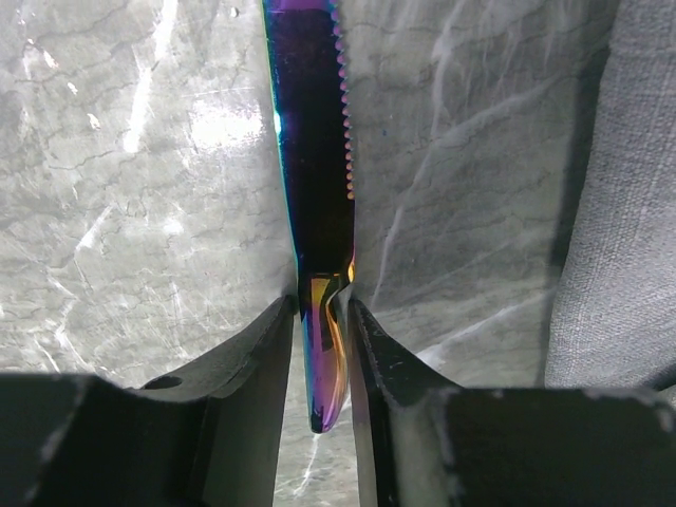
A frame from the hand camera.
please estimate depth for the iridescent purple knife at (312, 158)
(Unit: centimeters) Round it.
About 11 centimeters.
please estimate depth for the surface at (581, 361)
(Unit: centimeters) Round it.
About 14 centimeters.
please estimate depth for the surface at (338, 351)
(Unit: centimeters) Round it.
About 16 centimeters.
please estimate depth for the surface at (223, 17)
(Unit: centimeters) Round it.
About 9 centimeters.
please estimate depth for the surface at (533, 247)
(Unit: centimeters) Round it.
About 13 centimeters.
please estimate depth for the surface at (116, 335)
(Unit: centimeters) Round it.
About 17 centimeters.
